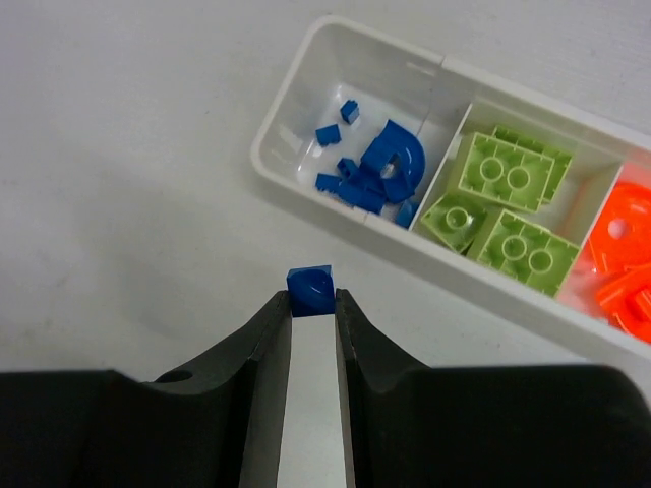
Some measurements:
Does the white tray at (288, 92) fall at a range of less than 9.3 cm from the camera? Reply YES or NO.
NO
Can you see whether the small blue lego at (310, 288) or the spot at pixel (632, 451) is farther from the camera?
Between the spot at pixel (632, 451) and the small blue lego at (310, 288), the one that lies farther from the camera is the small blue lego at (310, 288).
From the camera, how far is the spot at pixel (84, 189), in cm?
The photo places the spot at pixel (84, 189) at a depth of 30.8 cm.
